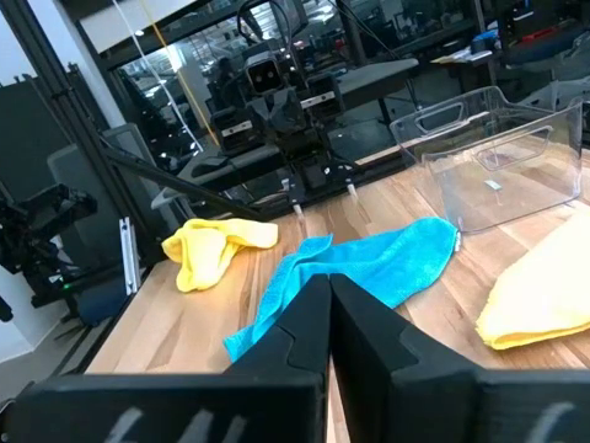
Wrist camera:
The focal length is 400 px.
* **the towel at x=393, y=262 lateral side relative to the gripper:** right
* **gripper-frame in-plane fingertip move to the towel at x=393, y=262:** right 99 millimeters / down 141 millimeters
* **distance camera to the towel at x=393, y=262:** 445 millimeters
